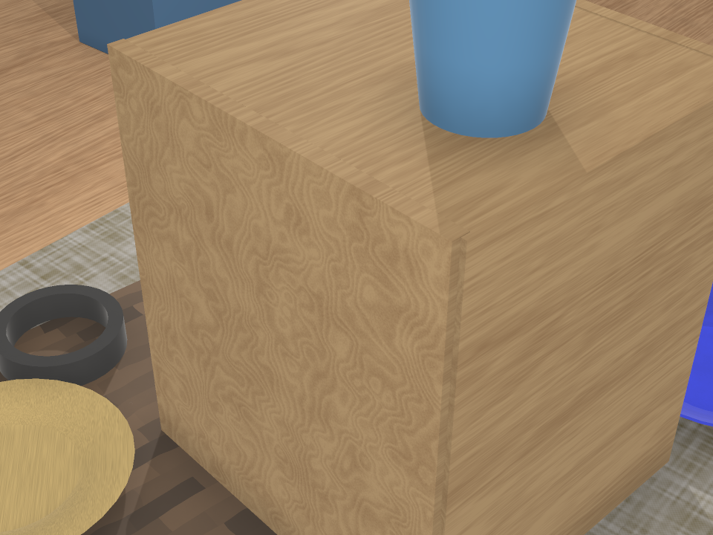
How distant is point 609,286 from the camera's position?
1.845ft

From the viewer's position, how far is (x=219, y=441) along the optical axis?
707 millimetres

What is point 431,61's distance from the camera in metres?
0.506

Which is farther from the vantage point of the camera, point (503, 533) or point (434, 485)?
point (503, 533)

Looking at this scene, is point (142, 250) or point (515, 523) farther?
point (142, 250)

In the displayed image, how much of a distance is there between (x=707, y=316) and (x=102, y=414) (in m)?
0.473

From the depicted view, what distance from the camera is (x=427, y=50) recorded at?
0.504m

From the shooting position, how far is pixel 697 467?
748 mm

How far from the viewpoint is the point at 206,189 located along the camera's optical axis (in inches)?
22.96

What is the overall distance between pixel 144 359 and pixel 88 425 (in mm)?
87

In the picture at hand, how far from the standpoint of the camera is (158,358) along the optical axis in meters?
0.726

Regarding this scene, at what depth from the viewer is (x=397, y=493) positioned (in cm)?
56.4

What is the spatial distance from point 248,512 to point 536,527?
0.628 feet

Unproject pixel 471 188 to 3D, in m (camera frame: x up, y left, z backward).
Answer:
(0.035, -0.051, -0.482)

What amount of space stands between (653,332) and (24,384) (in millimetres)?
445

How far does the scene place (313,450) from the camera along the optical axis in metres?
0.614

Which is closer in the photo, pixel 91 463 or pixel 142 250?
pixel 142 250

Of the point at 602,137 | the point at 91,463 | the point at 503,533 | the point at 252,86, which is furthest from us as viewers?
the point at 91,463

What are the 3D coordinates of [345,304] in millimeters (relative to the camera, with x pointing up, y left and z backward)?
(-18, 5, -527)

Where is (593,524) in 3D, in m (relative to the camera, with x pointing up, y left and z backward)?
(-0.165, -0.153, -0.703)

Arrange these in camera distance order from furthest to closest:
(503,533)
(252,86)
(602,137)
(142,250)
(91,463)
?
(91,463)
(142,250)
(503,533)
(252,86)
(602,137)

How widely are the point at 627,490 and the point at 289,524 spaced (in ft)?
0.738

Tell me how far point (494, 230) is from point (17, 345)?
51.0 centimetres
